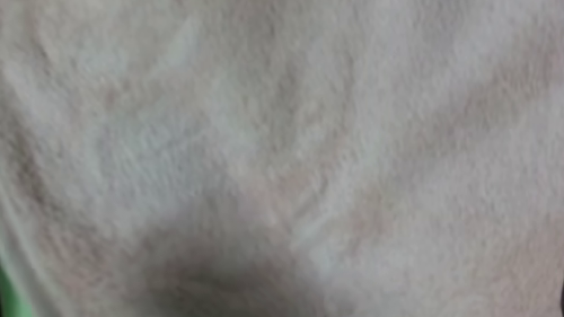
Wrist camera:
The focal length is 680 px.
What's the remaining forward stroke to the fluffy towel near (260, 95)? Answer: 7.1 centimetres.
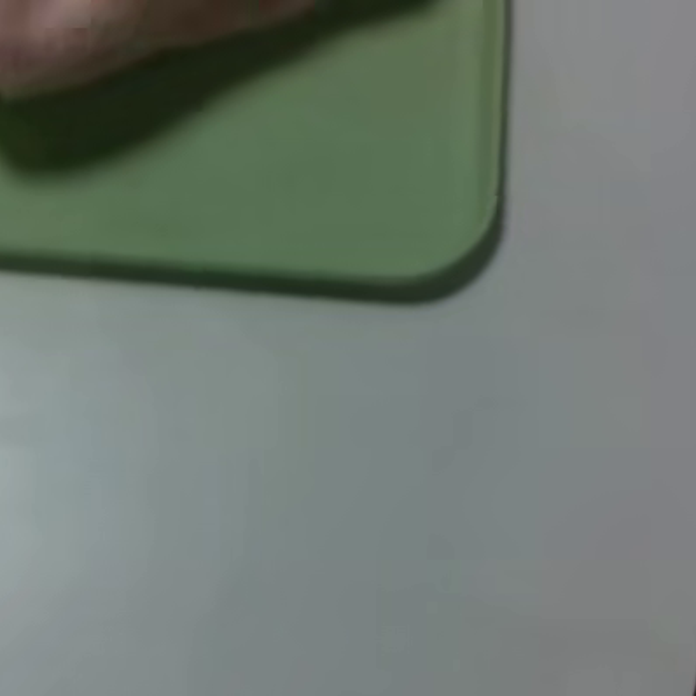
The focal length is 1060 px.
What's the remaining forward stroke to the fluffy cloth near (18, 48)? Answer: 25.9 centimetres.
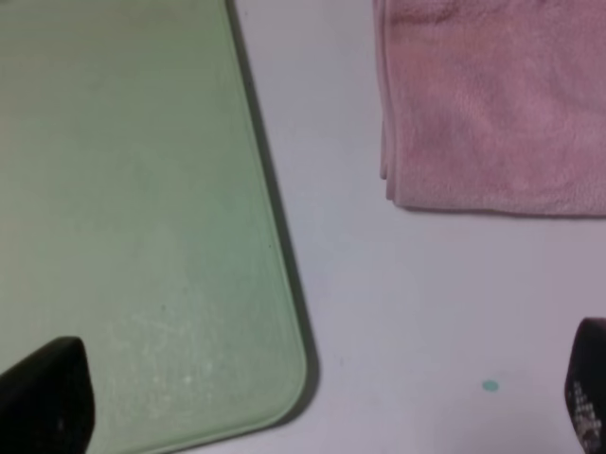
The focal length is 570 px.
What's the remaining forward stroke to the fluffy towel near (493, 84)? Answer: 26.3 centimetres.
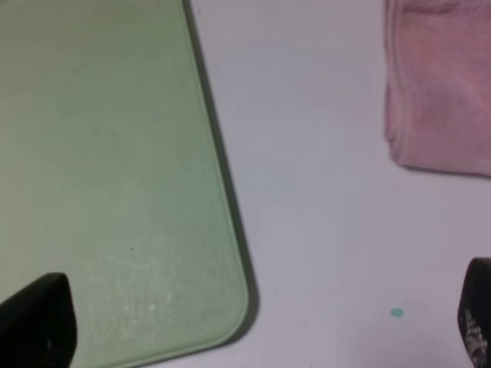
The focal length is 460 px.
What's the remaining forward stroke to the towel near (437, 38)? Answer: 29.3 centimetres.
